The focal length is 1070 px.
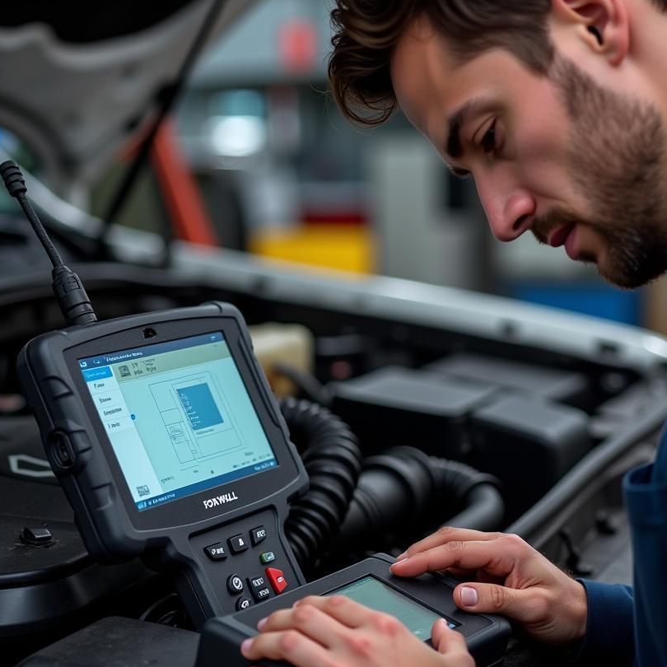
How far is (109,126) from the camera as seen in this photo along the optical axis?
2.68 m

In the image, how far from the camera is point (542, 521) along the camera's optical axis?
1.49m

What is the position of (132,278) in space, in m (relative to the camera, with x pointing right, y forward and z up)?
(-0.42, 2.24, 0.11)

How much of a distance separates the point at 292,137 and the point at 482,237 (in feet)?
24.7

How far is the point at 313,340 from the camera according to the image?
2627 mm

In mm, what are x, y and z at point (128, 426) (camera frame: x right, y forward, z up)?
(-218, 1143, -99)

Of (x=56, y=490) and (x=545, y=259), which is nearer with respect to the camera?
(x=56, y=490)

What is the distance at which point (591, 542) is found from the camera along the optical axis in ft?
5.35

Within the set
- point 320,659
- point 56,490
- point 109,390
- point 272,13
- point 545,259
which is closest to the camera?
point 320,659

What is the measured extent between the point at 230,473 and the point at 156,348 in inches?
6.5

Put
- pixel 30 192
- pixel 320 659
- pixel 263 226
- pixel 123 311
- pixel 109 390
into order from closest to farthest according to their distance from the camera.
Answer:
1. pixel 320 659
2. pixel 109 390
3. pixel 123 311
4. pixel 30 192
5. pixel 263 226

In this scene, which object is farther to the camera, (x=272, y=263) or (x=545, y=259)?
(x=545, y=259)

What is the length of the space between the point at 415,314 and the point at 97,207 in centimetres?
198

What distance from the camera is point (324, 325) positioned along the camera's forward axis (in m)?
2.64

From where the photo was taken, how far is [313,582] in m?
1.10

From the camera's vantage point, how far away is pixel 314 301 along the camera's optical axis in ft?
8.74

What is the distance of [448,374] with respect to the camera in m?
2.32

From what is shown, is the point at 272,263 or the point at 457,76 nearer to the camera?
the point at 457,76

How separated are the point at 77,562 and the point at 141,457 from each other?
153 mm

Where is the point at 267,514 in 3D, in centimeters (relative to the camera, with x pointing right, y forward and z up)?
(-8, 122, -21)

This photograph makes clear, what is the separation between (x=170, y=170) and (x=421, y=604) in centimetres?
271

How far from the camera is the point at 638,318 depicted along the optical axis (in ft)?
20.4

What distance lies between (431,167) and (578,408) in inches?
196
